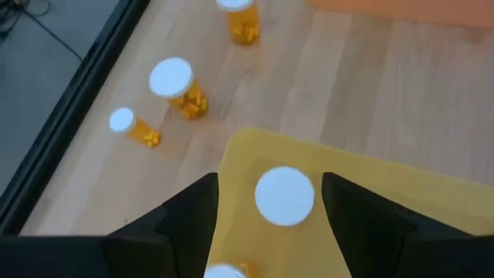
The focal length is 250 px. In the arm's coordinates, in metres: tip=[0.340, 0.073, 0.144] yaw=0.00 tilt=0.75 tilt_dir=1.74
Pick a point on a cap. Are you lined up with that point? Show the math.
Cap: at (285, 195)
Going straight down, the gripper lands at: (280, 208)
Error right in the picture ≈ 0.004 m
Error up in the picture ≈ 0.010 m
Picture right, in the arm's axes = (cos(yaw), sin(yaw)) = (cos(0.00), sin(0.00)) = (1.000, 0.000)
Picture up, in the arm's axes = (-sin(yaw), cos(yaw)) = (0.000, 1.000)
Move = error right · picture right + error up · picture up = 0.004 · (1.000, 0.000) + 0.010 · (0.000, 1.000) = (0.004, 0.010) m
New position = tip + move = (0.340, 0.073) + (0.004, 0.010) = (0.344, 0.083) m
Length of the move = √(0.004² + 0.010²) = 0.011 m
Lined up (within 0.02 m)? 0.011 < 0.02, so yes
